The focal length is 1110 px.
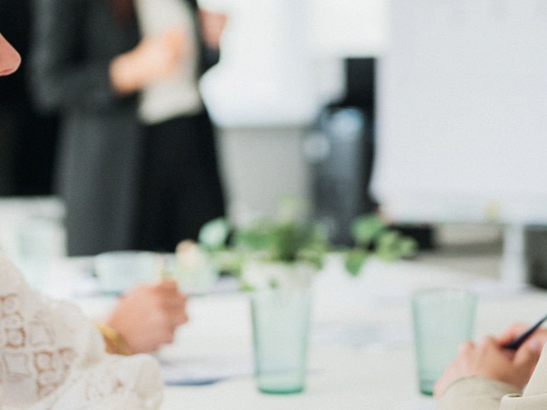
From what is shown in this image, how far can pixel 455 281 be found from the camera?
2136mm

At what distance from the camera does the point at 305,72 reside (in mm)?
5706

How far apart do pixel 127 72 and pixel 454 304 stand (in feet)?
5.70

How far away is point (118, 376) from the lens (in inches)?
48.1

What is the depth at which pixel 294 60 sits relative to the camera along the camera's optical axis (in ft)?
18.7

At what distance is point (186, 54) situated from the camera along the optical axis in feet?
9.76

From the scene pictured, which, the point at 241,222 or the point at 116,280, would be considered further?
the point at 241,222

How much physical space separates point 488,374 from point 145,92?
6.46 feet

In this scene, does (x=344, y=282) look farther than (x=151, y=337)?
Yes

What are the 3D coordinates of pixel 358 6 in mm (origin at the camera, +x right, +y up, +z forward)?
(453, 1052, 5825)

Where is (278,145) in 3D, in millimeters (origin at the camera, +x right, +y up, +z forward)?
(23, 305, 5606)

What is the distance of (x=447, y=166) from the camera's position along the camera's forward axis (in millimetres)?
3024

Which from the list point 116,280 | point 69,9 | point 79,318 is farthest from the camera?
point 69,9

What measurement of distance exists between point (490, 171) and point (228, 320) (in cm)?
136

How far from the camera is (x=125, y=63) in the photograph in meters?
2.89

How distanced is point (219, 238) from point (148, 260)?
15 cm

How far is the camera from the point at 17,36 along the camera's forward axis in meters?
3.99

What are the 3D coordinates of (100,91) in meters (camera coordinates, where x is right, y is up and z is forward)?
(-0.45, 0.30, 2.88)

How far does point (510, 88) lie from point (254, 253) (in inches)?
51.4

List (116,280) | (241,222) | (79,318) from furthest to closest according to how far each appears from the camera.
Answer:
(241,222), (116,280), (79,318)

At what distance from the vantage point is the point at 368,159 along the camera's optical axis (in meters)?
4.91

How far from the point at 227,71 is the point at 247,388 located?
14.4 ft

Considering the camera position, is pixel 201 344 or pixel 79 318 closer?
pixel 79 318
